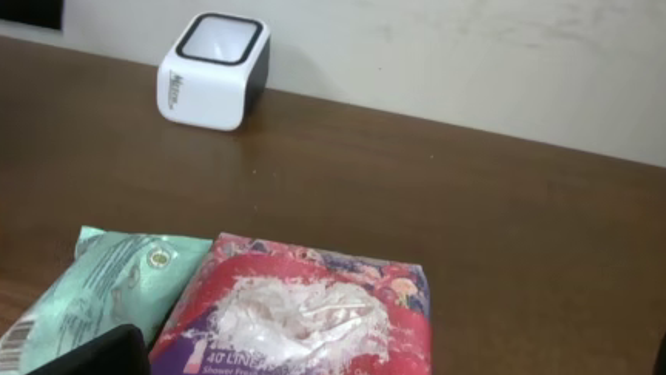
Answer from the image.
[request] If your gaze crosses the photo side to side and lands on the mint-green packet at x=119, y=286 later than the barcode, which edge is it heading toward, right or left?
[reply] Right
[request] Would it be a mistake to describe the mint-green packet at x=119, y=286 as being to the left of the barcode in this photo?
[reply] Yes
